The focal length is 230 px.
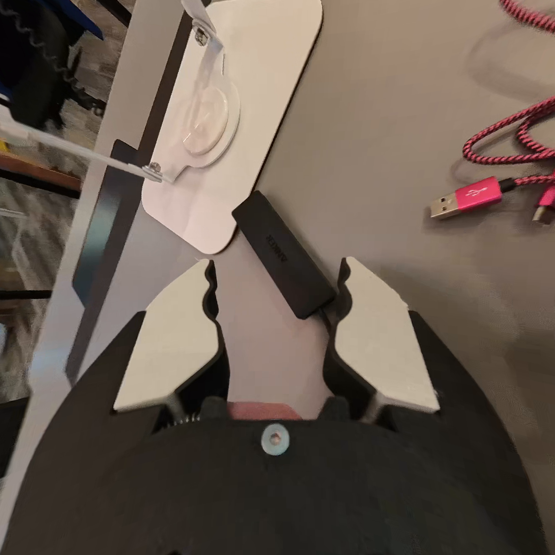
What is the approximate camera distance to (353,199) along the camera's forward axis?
0.160 meters

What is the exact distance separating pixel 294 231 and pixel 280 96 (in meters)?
0.113

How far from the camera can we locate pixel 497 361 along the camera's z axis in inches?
4.69

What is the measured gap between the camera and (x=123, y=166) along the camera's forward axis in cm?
20.6

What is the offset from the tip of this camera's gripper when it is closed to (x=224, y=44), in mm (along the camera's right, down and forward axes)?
(-51, -216, 83)

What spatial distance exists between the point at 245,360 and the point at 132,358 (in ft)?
0.460

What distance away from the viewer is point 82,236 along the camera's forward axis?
0.389 m

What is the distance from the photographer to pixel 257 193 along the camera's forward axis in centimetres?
18.7

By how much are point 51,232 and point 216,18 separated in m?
3.169

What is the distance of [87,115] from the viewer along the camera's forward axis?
211.2 cm

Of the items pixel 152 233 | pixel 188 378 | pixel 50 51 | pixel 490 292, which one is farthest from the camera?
pixel 50 51

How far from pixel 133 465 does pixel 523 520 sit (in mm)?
72

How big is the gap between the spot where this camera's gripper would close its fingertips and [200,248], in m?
0.120

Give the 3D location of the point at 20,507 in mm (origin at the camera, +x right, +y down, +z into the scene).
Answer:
(-48, 43, 43)

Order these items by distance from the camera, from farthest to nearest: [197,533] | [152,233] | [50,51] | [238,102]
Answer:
[50,51]
[152,233]
[238,102]
[197,533]

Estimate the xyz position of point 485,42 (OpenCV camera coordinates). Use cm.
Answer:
(11.3, -12.8, 12.6)

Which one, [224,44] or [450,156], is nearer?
[450,156]

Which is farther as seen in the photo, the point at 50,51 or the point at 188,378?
the point at 50,51

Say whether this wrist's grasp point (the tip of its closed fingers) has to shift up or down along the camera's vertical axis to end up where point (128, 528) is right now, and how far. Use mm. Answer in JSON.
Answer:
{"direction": "down", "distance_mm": 52}

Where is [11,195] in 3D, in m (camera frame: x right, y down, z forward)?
(-3.723, -1.145, 3.265)

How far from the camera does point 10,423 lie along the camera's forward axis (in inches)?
28.34

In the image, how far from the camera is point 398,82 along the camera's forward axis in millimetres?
148

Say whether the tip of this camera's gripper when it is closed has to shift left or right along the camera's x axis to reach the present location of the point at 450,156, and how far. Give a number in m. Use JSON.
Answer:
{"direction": "right", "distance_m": 0.098}

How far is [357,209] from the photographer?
159 mm

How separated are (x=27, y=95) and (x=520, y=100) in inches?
71.28

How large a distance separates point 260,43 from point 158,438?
284mm

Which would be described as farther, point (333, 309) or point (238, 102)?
point (238, 102)
